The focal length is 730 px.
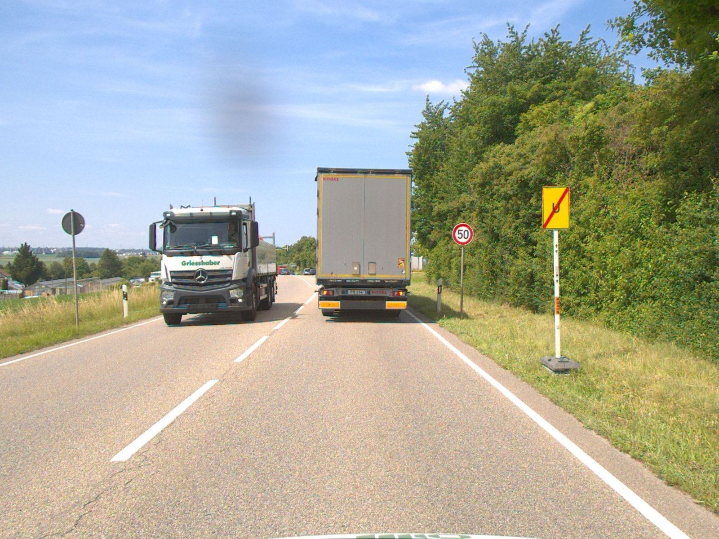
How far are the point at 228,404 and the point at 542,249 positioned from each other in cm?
1412

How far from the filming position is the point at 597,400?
8044 millimetres

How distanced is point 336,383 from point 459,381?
1.64 metres

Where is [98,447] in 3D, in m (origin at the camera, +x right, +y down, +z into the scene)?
(-2.27, 1.47, 6.35)

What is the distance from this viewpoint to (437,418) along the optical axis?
7.37 meters

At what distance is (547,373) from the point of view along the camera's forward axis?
33.6 ft

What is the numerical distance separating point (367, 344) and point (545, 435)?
765 cm

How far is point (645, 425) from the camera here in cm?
680

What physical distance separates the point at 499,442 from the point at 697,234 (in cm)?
712

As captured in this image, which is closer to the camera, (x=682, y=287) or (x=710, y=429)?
(x=710, y=429)

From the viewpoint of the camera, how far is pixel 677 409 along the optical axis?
770cm

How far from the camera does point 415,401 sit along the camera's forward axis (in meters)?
8.23

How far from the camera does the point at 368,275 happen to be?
18.9m

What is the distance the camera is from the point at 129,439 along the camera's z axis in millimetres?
6530

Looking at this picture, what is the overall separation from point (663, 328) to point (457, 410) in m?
6.35

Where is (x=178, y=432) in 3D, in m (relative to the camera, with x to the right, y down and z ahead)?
(-1.65, 1.42, 6.67)

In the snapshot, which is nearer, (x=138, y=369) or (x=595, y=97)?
(x=138, y=369)

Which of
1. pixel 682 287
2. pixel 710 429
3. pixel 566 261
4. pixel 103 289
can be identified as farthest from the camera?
pixel 103 289

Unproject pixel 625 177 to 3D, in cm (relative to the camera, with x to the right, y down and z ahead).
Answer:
(600, -198, 1625)

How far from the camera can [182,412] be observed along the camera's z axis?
7.68 meters

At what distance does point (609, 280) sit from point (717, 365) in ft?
19.8

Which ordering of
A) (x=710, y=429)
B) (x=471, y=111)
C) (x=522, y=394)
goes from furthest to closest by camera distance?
(x=471, y=111), (x=522, y=394), (x=710, y=429)
